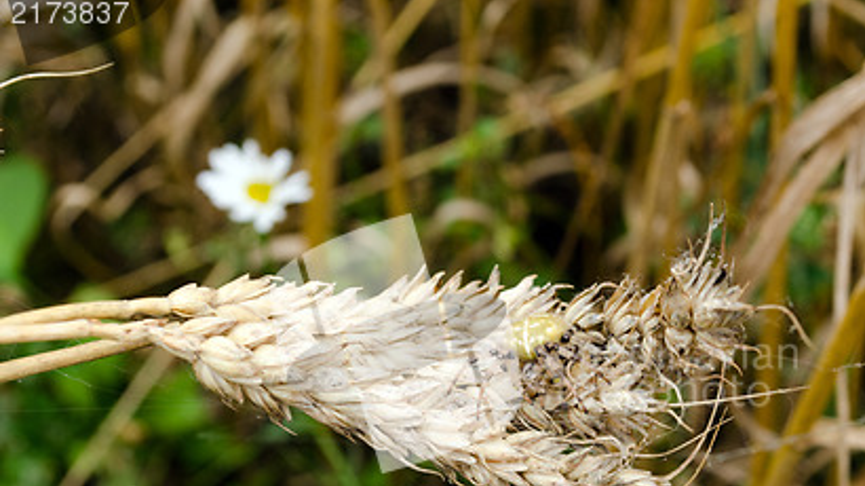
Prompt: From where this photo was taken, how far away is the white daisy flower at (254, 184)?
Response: ~30.8 cm

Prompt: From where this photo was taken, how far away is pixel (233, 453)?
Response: ~33.6 cm

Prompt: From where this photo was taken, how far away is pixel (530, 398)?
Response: ~16.2 cm

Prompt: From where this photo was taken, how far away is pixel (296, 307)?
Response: ~15.7 cm

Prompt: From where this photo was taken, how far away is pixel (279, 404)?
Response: ~15.6 cm

